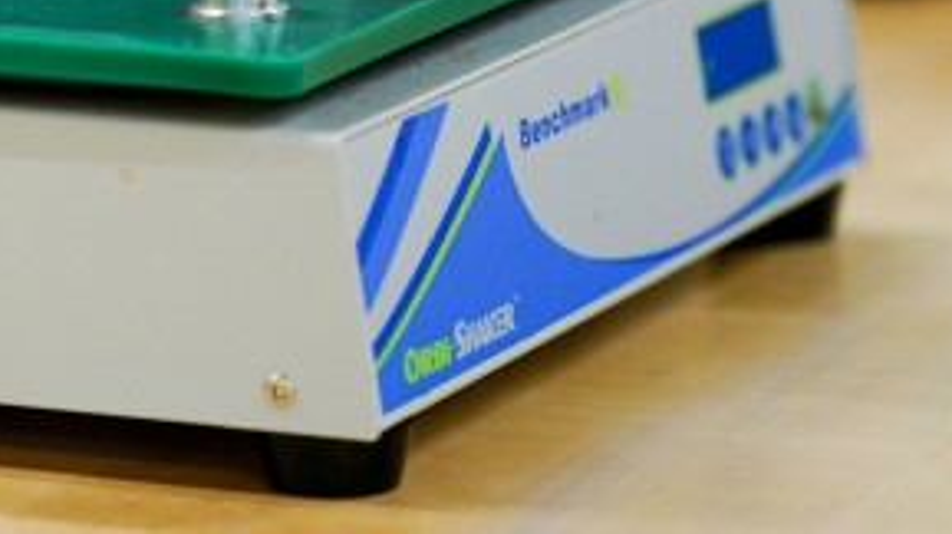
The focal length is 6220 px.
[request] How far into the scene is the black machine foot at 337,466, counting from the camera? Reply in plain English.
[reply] 1.20m, roughly.
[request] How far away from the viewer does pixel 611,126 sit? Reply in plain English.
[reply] Depth: 1.29m.
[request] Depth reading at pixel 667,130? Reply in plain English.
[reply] Its depth is about 1.32m.
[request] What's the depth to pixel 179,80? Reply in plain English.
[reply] The depth is 1.19m.
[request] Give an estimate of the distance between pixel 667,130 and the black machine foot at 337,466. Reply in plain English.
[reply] I'd say 0.15m.
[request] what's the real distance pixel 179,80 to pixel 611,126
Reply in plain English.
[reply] roughly 0.14m
